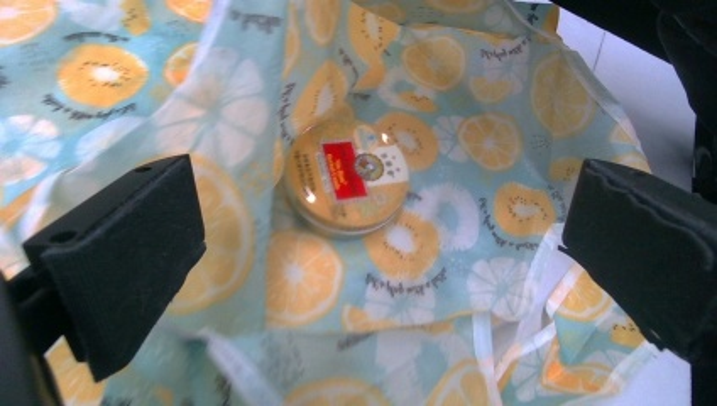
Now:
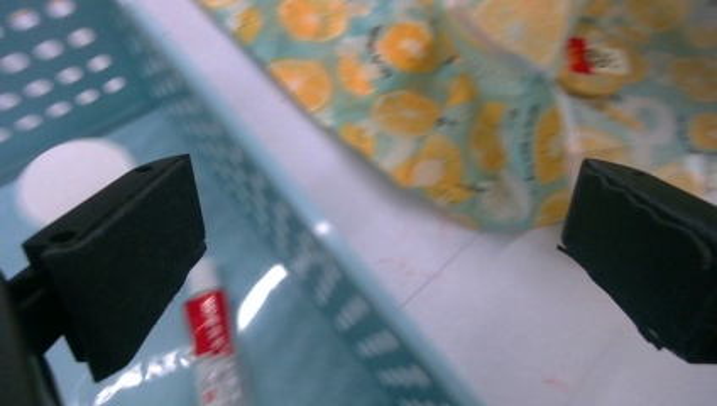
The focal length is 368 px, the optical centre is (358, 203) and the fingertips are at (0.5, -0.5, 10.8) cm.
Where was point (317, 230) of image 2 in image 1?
out of view
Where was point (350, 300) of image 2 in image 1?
out of view
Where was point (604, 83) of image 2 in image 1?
[380, 205]
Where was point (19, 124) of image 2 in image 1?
out of view
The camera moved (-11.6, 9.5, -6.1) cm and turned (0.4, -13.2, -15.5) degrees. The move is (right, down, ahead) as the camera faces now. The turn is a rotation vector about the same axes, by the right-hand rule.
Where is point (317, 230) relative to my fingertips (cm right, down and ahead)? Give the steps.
In image 1: out of view, so can't triangulate
Depth: about 12.1 cm
Right of the camera = (x - centre x) * depth / focal length = (317 - 358) * 12.1 / 368 = -1.3 cm
Down from the camera = (y - centre y) * depth / focal length = (230 - 203) * 12.1 / 368 = 0.9 cm
Offset = (right, down, depth) - fingertips = (-1.3, 0.9, 12.1) - (0.5, -0.5, 10.8) = (-1.8, 1.4, 1.3) cm
Would closing now pinch that exact spot? maybe
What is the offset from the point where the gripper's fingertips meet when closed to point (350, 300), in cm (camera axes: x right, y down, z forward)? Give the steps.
In image 1: out of view, so can't triangulate
Depth: about 13.1 cm
Right of the camera = (x - centre x) * depth / focal length = (350 - 358) * 13.1 / 368 = -0.3 cm
Down from the camera = (y - centre y) * depth / focal length = (300 - 203) * 13.1 / 368 = 3.5 cm
Offset = (right, down, depth) - fingertips = (-0.3, 3.5, 13.1) - (0.5, -0.5, 10.8) = (-0.8, 4.0, 2.3) cm
Would closing now pinch that exact spot? no
